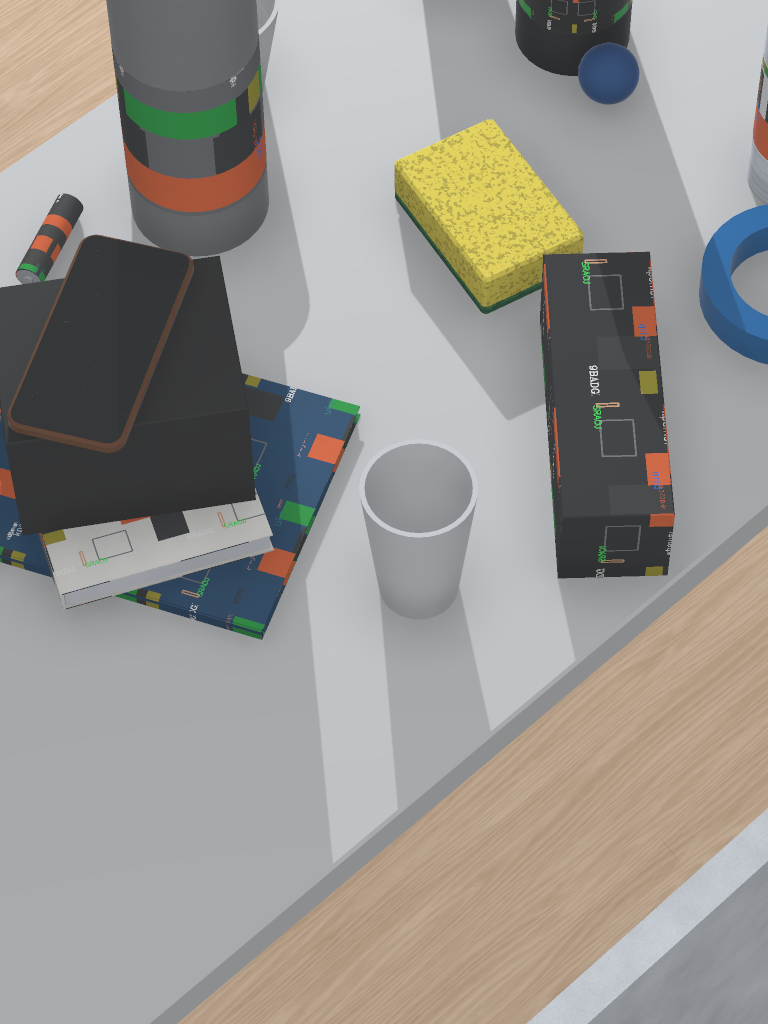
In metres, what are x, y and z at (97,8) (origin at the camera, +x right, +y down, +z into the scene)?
(-0.274, -0.482, 2.969)

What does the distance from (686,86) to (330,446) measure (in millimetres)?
372

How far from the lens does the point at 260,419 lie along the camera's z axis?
1.87 metres

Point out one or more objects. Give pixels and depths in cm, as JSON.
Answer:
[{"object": "sponge", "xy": [485, 213], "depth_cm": 192.5}, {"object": "phone", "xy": [101, 344], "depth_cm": 175.6}]

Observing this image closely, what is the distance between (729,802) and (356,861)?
80.7 cm

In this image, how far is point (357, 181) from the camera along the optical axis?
1986mm

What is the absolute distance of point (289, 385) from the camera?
1.90 m

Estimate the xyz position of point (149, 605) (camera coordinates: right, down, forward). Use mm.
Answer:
(-137, 55, 1807)

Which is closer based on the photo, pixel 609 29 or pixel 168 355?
pixel 168 355

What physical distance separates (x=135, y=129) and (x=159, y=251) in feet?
0.38

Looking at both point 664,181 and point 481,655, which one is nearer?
point 481,655

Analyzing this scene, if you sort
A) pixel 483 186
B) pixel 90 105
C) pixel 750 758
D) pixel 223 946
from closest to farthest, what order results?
pixel 223 946 < pixel 483 186 < pixel 750 758 < pixel 90 105

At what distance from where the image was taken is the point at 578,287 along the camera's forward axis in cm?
185.4

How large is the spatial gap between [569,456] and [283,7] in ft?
1.48

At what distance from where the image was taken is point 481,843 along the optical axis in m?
2.46

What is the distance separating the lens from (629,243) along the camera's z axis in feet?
6.42

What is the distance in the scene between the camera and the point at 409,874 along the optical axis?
2449 millimetres

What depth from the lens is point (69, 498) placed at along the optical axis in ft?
5.84
